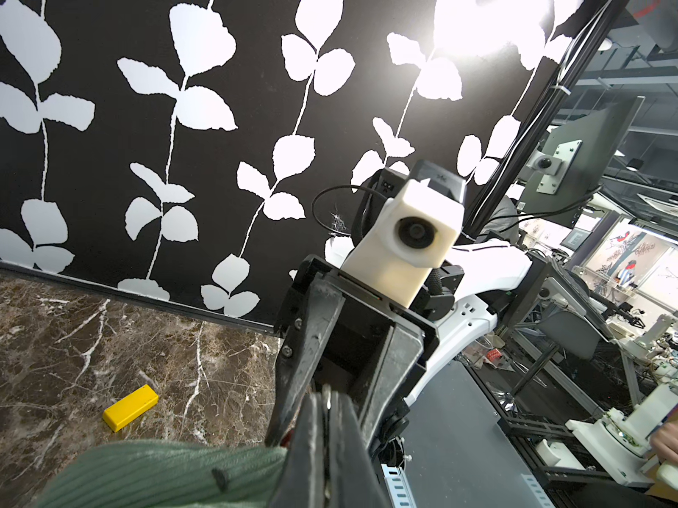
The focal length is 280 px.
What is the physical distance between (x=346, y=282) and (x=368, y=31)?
523mm

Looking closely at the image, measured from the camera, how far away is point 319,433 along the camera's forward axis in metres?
0.074

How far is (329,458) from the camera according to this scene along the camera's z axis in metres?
0.067

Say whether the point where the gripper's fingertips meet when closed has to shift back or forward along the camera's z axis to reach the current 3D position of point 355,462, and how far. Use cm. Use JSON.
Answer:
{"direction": "back", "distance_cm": 3.0}

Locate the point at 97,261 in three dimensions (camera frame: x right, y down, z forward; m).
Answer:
(-0.509, 0.014, 0.577)

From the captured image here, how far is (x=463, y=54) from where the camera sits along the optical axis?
569mm

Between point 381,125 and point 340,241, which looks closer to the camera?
point 381,125

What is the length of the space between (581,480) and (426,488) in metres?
0.436

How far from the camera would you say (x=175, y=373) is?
467mm

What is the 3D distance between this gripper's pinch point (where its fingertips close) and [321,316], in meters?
0.056

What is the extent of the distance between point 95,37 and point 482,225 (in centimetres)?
85.2

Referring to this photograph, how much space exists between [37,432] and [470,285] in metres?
0.540

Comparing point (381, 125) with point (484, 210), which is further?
point (484, 210)

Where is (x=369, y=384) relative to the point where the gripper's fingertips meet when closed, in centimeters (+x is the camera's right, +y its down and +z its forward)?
(1.8, 0.9, 4.0)

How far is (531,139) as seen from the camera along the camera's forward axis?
2.185ft

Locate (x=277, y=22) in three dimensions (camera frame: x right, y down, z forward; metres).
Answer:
(-0.108, -0.375, 0.478)

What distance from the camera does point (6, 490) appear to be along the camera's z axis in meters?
0.284

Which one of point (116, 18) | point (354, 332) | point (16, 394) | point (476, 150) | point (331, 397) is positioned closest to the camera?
point (331, 397)

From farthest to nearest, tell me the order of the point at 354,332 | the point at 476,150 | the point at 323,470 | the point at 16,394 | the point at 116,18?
the point at 476,150, the point at 116,18, the point at 16,394, the point at 354,332, the point at 323,470

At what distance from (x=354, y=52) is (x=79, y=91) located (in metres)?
0.481

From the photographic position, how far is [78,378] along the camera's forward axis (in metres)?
0.394

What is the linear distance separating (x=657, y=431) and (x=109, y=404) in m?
1.178

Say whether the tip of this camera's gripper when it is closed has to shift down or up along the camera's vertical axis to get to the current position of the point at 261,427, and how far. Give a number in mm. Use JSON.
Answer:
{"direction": "down", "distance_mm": 215}

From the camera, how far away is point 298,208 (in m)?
0.632

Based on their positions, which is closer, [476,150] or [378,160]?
[378,160]

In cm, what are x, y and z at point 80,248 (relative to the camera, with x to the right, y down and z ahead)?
(-52.9, -1.1, 56.0)

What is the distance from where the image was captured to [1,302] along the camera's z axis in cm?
42.6
